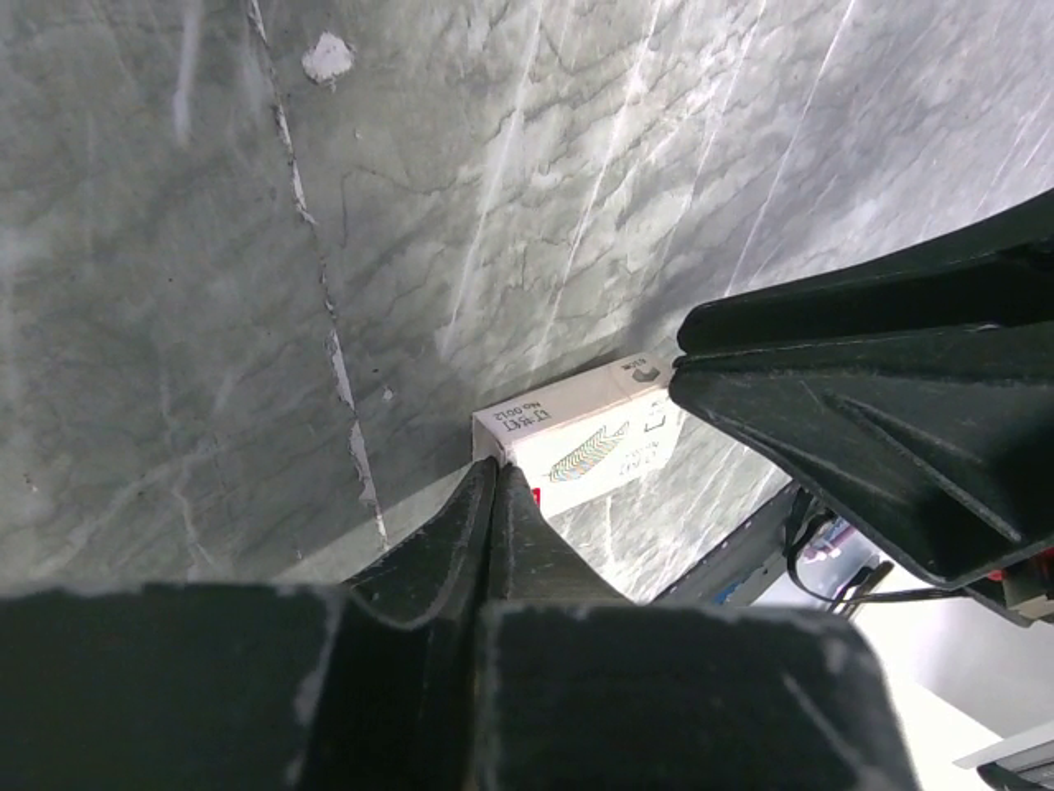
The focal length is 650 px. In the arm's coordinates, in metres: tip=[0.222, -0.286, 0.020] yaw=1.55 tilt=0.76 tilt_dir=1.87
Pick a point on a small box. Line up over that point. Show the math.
Small box: pixel (583, 435)
Spot straight below the gripper: (473, 454)
Gap right in the image ~ 0.021 m
Gap up in the image ~ 0.004 m
Image right, in the arm's axes = (cos(yaw), sin(yaw)) = (cos(1.55), sin(1.55)) = (0.021, 1.000)
Image up, in the arm's axes = (-sin(yaw), cos(yaw)) = (-1.000, 0.021)
Move = gap right * image right + gap up * image up = 0.021 * (0.021, 1.000) + 0.004 * (-1.000, 0.021) = (-0.004, 0.021) m
New position = tip + move = (0.222, -0.286) + (-0.004, 0.021) = (0.218, -0.265) m
Distance to move = sqrt((-0.004)**2 + 0.021**2) = 0.021 m
Lined up before moving (within 0.02 m)? 0.021 >= 0.02, so no
